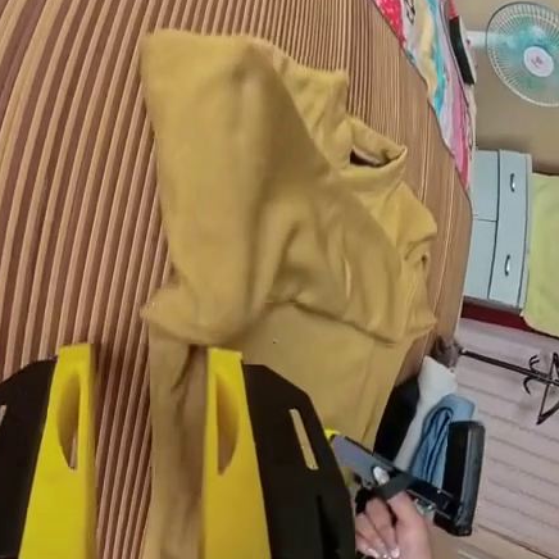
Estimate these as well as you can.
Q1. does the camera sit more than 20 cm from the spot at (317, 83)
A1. Yep.

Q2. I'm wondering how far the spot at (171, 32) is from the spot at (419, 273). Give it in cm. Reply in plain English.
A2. The spot at (419, 273) and the spot at (171, 32) are 56.1 cm apart.

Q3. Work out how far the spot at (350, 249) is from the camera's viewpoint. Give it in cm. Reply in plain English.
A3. In this image, the depth of the spot at (350, 249) is roughly 44.1 cm.

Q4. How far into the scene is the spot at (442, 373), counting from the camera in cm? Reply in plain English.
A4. Relative to the camera, the spot at (442, 373) sits at a depth of 86.4 cm.

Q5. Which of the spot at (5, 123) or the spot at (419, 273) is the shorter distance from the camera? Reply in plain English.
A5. Comparing the spot at (5, 123) and the spot at (419, 273), the smaller distance from the camera belongs to the spot at (5, 123).

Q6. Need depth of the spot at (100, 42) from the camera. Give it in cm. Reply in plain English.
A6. The distance between the camera and the spot at (100, 42) comes out to 18.2 cm.

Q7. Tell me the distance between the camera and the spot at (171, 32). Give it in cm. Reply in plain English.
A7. The spot at (171, 32) is at a depth of 19.9 cm.

